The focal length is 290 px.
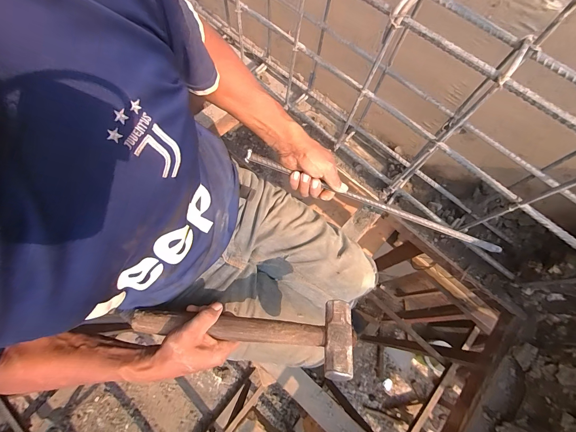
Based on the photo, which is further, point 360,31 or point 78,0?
point 360,31

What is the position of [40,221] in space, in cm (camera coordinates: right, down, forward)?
(-16.2, 0.4, 18.8)

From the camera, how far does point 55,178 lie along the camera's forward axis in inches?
7.17

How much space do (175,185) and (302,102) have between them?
0.573 metres

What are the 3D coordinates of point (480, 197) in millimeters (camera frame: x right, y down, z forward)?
(421, -40, 628)

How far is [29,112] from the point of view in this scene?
0.531ft

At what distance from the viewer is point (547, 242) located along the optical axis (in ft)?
1.925

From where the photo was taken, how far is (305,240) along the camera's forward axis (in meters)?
0.562

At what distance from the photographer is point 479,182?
636 mm

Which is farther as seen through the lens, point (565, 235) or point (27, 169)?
point (565, 235)

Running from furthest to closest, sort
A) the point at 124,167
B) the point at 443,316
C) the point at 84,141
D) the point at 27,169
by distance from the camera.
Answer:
the point at 443,316 > the point at 124,167 > the point at 84,141 > the point at 27,169

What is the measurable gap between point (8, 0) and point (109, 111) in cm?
6.7

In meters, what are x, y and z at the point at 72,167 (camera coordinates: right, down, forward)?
(-0.142, -0.032, 0.189)

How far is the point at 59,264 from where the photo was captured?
216 mm

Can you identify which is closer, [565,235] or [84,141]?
[84,141]

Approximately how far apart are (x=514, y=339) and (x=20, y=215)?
83.2 cm

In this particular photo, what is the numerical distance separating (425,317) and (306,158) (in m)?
2.386

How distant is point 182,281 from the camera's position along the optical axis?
0.421 meters

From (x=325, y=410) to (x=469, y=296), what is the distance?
130.1cm

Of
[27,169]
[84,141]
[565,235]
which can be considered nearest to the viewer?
[27,169]

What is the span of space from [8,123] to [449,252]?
2.426 ft

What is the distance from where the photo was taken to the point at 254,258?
56.3cm

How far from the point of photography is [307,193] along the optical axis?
50.0cm
